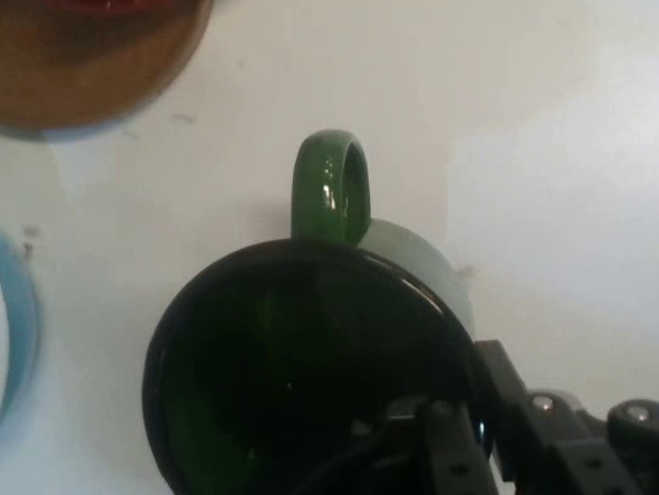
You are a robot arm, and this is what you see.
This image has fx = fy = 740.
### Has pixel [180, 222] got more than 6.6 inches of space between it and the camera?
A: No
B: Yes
B: Yes

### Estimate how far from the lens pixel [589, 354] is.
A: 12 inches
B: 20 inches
A: 12 inches

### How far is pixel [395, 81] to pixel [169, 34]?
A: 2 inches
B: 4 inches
B: 4 inches

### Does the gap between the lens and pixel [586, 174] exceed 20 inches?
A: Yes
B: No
B: No

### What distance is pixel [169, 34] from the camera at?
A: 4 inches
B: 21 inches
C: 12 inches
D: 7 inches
C: 12 inches

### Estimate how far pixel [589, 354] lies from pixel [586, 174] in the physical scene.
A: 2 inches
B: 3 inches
B: 3 inches

